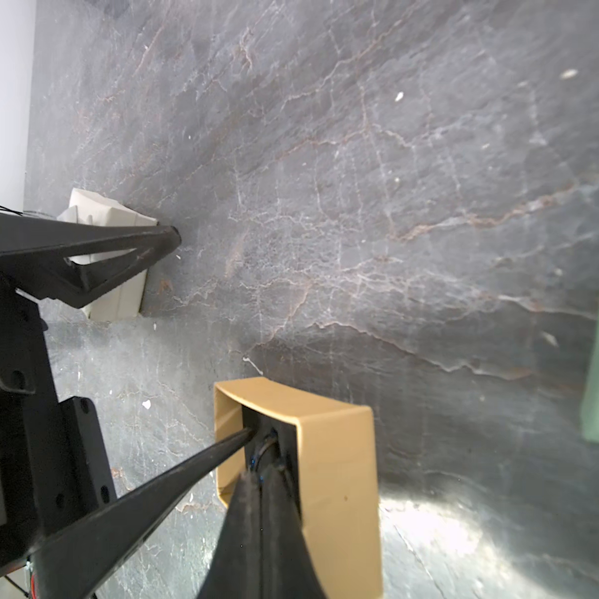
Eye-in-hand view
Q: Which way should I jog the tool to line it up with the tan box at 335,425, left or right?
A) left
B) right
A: B
